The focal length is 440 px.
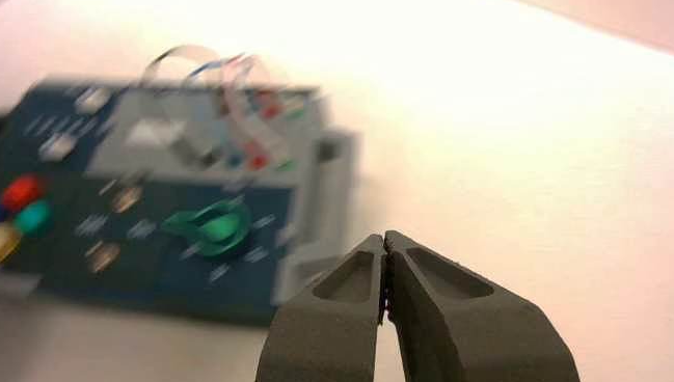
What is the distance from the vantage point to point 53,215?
39.8 centimetres

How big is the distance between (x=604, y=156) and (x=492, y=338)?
0.49 m

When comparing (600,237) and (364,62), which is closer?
(600,237)

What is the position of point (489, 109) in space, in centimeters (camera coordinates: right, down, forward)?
(18.2, -9.7, 51.4)

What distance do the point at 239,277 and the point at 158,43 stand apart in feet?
1.41

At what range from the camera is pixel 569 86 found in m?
0.52

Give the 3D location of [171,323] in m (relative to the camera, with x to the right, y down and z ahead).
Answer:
(-0.154, 0.124, 0.427)

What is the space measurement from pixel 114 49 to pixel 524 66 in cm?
56.1

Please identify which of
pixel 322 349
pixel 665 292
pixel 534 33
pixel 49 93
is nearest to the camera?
pixel 322 349

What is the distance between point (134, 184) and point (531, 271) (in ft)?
1.24

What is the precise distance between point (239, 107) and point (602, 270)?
1.261ft

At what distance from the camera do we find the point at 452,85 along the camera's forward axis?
0.54 m

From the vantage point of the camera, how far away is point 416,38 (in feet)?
1.92

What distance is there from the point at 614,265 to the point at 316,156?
30.3 cm

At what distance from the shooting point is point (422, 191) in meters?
0.47

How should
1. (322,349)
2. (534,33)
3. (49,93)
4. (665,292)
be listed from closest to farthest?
(322,349) → (665,292) → (49,93) → (534,33)

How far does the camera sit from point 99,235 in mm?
383

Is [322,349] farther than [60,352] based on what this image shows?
No

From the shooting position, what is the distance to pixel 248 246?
362mm

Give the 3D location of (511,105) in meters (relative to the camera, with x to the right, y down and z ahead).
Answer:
(0.209, -0.103, 0.515)

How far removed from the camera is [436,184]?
473 millimetres

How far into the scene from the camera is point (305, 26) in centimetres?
61.6

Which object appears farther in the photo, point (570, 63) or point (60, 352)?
point (570, 63)
